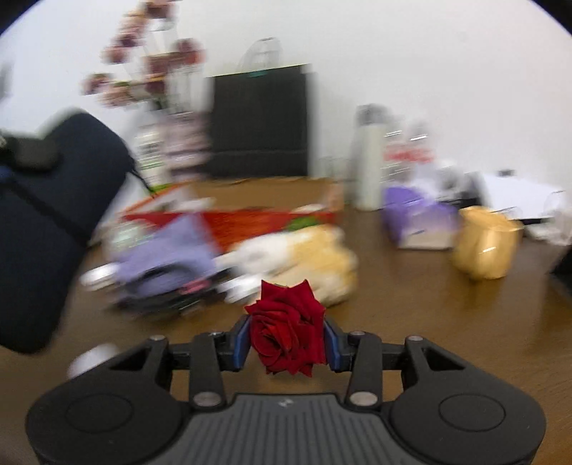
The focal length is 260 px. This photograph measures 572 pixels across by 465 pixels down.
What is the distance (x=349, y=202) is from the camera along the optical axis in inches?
23.69

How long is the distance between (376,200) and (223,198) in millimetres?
347

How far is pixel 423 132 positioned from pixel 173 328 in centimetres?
67.7

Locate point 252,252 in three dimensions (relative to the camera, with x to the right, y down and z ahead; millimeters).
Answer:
(-36, -7, 306)

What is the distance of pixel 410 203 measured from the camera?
37.7cm

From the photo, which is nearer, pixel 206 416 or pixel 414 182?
pixel 206 416

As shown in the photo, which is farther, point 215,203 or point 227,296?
point 215,203

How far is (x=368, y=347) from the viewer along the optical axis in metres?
0.085

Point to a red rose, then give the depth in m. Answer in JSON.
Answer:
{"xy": [286, 333], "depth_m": 0.120}

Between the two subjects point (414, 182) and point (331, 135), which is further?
point (331, 135)

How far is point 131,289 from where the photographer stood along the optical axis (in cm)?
26.6

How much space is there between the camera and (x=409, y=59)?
1.603 feet

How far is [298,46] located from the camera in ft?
1.780

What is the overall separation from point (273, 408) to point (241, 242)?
1.103 feet

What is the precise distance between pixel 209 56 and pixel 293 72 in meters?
0.311

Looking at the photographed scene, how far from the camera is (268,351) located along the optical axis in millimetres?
119

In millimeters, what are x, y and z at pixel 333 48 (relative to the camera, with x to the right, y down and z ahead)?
(128, -545, 527)

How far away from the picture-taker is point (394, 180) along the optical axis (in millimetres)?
569
